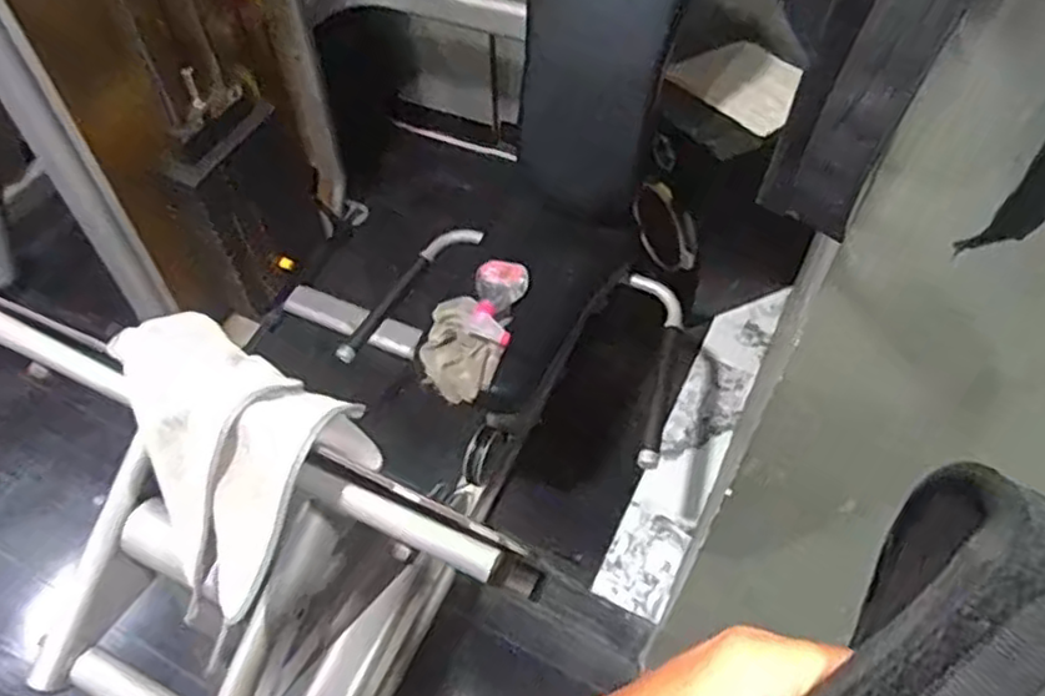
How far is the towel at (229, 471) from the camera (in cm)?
66.1
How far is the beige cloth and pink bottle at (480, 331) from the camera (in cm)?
134.5
